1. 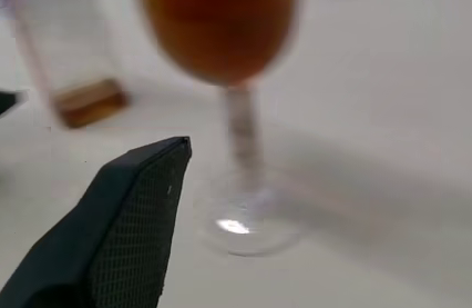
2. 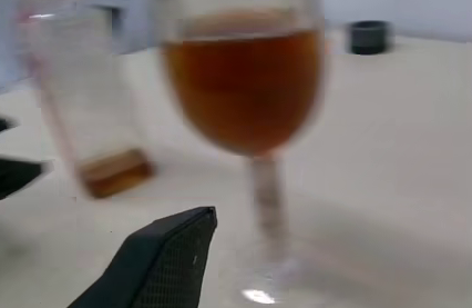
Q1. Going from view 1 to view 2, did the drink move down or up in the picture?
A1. Down.

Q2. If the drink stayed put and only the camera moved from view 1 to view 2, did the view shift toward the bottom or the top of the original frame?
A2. The top.

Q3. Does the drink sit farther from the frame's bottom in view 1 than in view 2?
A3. Yes.

